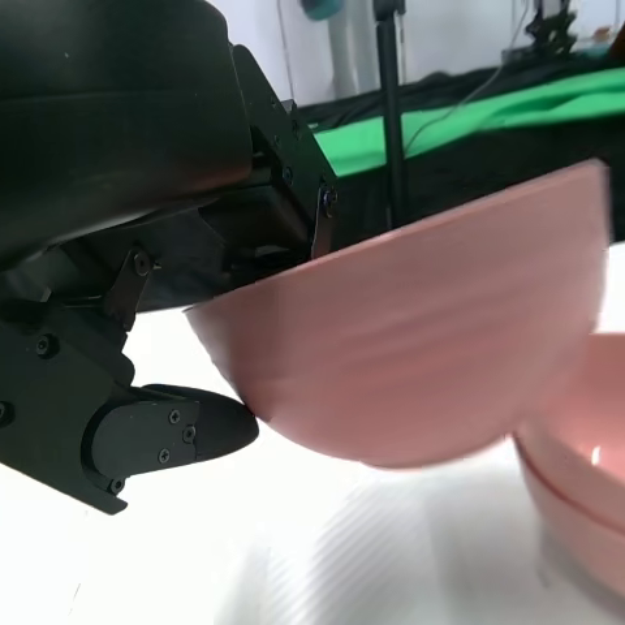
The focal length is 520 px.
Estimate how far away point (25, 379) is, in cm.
8.6
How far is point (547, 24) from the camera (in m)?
1.14
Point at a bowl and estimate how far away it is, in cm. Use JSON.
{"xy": [395, 352], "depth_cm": 10.0}
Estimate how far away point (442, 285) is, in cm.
9.3
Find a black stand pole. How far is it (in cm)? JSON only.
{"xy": [395, 185], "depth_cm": 74.5}
